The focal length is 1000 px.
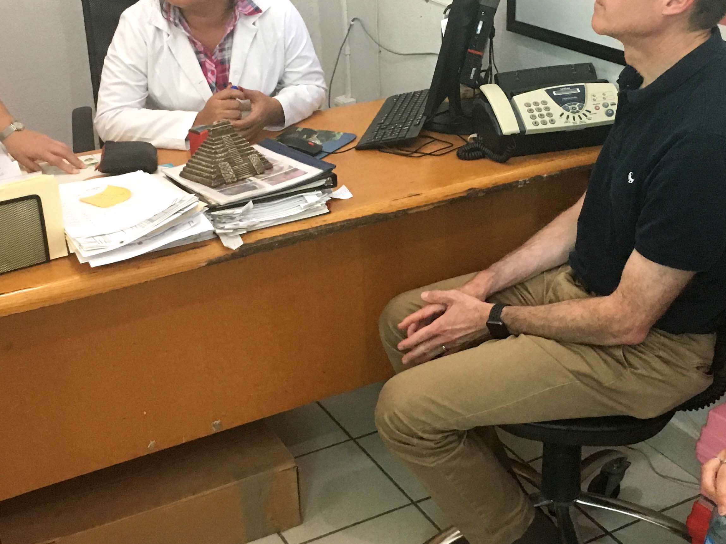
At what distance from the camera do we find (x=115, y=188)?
1.74 m

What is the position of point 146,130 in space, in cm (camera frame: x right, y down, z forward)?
(-49, -32, 225)

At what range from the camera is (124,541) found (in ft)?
6.38

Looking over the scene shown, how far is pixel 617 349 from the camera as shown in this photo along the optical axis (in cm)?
166

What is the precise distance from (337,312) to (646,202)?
2.15 feet

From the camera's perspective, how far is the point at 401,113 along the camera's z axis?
7.20ft

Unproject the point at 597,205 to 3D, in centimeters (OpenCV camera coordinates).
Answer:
(42, -12, 175)

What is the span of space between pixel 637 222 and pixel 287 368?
0.72m

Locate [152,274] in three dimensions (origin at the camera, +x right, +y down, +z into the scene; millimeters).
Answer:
(-334, 3, 1593)

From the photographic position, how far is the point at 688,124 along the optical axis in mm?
1505

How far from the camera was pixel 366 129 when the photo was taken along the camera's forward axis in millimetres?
2186

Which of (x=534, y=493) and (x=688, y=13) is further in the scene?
(x=534, y=493)

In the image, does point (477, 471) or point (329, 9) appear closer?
point (477, 471)

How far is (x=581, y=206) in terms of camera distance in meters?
1.86

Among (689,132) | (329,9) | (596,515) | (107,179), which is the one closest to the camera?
(689,132)

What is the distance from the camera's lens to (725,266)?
1584 millimetres

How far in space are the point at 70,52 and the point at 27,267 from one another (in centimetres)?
186

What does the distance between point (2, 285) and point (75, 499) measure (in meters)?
0.61

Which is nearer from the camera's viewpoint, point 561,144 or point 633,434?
point 633,434

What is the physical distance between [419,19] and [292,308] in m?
1.33

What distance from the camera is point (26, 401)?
1.69 m

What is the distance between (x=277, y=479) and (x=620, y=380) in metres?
0.77

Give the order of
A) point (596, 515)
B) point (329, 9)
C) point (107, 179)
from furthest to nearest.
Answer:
point (329, 9) → point (596, 515) → point (107, 179)
